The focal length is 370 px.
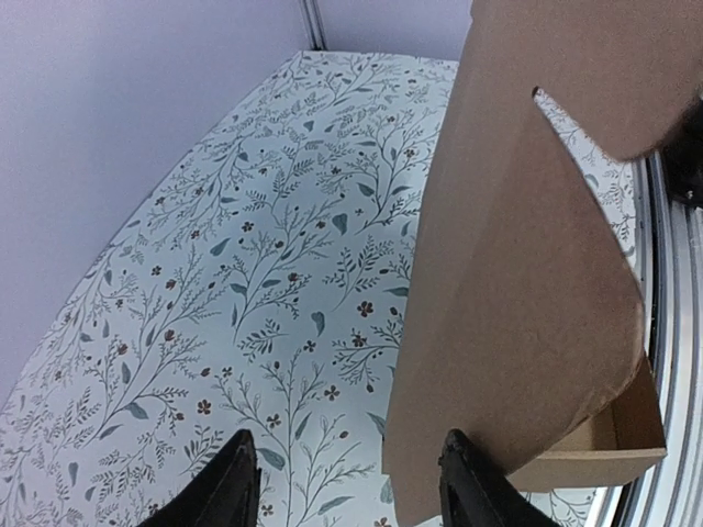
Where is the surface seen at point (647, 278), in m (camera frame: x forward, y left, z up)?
(0.346, -0.354, -0.025)

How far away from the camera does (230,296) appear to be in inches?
16.52

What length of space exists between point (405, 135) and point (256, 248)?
0.27m

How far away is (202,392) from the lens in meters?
0.36

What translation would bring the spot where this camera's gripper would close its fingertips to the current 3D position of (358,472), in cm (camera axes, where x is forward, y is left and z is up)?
(19.7, -0.9, -13.5)

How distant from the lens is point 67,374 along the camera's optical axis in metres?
0.39

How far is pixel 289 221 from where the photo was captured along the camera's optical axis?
1.540 feet

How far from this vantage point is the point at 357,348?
1.176 feet

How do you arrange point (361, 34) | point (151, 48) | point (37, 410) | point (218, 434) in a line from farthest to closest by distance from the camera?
point (361, 34)
point (151, 48)
point (37, 410)
point (218, 434)

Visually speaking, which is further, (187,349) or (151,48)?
(151,48)

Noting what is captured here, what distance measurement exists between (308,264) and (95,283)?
340mm

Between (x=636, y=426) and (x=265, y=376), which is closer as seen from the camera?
(x=636, y=426)

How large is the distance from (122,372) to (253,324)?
18.3cm

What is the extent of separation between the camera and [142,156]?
530 millimetres

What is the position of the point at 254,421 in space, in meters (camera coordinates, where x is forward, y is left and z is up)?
(0.331, 0.091, -0.158)

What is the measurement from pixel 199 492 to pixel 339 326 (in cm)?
31.5

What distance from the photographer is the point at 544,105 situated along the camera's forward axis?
0.53 m

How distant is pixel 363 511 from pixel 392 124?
1.673 ft

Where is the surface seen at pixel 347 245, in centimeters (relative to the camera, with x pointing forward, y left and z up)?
(43.2, 0.1, 1.4)

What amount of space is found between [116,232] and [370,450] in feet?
1.65

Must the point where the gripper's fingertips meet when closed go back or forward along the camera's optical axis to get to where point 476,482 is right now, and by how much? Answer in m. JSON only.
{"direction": "back", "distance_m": 0.026}

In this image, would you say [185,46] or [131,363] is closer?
[131,363]

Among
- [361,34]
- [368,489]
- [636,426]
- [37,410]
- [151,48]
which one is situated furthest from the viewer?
[361,34]

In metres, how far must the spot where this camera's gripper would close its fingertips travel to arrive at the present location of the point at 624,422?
0.26

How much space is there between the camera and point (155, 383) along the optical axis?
1.207ft

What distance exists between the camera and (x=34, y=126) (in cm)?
35.1

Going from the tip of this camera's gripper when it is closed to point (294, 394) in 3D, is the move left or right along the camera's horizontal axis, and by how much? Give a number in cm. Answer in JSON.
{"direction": "left", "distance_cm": 5.2}
